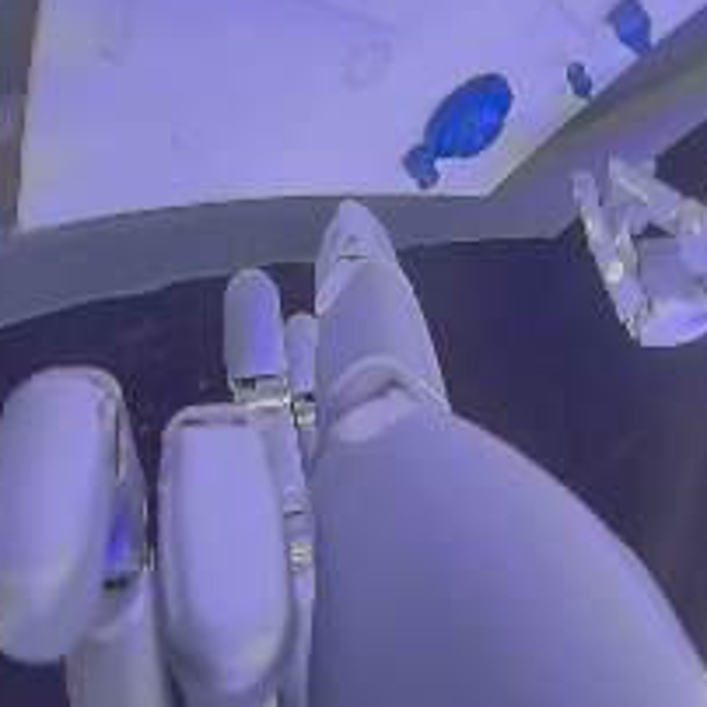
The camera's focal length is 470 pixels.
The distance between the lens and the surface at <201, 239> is 28 cm.
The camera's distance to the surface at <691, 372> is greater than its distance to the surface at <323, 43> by 59 cm.
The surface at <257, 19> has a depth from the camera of 17 cm.
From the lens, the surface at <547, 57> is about 27 cm away.
